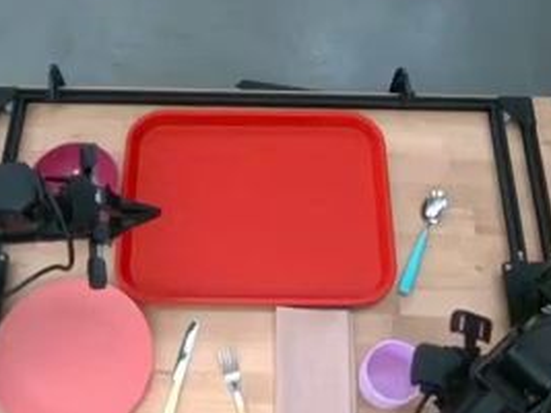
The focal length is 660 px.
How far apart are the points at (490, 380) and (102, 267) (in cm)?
46.9
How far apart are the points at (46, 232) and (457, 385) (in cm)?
54.3
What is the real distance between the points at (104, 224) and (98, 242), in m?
0.027
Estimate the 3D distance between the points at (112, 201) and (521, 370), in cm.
51.1
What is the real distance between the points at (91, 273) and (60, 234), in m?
0.064
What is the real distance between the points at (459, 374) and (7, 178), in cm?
59.3
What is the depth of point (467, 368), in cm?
82.2
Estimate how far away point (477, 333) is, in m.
0.881
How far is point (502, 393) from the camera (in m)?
0.733
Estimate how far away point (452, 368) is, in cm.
82.9
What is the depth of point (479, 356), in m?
0.819
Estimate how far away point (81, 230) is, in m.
0.795
